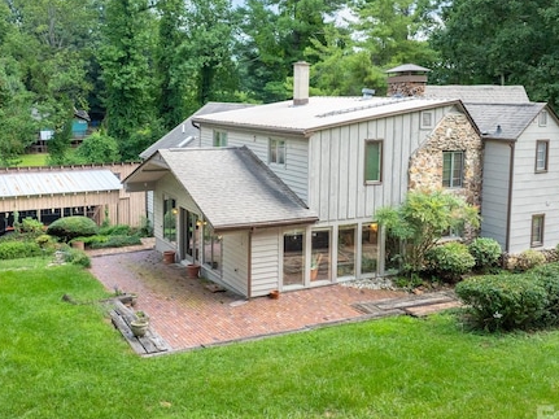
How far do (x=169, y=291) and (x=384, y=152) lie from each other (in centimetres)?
663

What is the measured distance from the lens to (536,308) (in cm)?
1114

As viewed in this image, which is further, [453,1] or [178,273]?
[453,1]

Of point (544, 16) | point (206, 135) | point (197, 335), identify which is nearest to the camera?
point (197, 335)

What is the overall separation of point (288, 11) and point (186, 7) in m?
6.28

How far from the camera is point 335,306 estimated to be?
44.4 feet

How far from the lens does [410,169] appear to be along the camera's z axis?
52.1 ft

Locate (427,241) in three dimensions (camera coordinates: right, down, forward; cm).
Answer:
(391, 84, 1569)

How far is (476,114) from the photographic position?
18189 millimetres

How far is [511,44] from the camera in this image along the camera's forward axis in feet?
95.2

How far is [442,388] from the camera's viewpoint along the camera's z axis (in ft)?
28.8

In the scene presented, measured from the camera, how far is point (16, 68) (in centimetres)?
3244

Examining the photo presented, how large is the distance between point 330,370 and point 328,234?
19.6 ft

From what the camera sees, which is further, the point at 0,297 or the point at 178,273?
the point at 178,273

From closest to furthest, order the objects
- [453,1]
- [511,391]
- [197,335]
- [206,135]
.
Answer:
[511,391] → [197,335] → [206,135] → [453,1]

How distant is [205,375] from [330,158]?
277 inches

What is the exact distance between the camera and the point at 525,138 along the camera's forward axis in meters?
16.6

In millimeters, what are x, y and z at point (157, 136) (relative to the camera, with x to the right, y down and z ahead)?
(-7318, -4359, 34319)

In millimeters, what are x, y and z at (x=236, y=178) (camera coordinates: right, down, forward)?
(-1150, -839, 15460)

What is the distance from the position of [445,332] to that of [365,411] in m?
3.92

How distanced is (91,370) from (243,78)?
3040 centimetres

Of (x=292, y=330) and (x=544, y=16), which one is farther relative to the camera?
(x=544, y=16)

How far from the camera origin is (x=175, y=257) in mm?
17477
